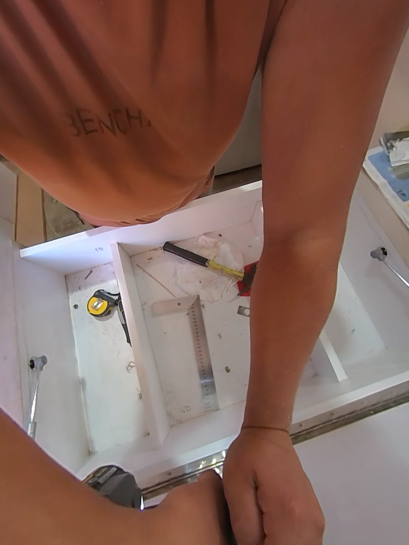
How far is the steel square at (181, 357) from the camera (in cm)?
58.6
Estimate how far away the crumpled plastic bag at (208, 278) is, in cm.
65.4
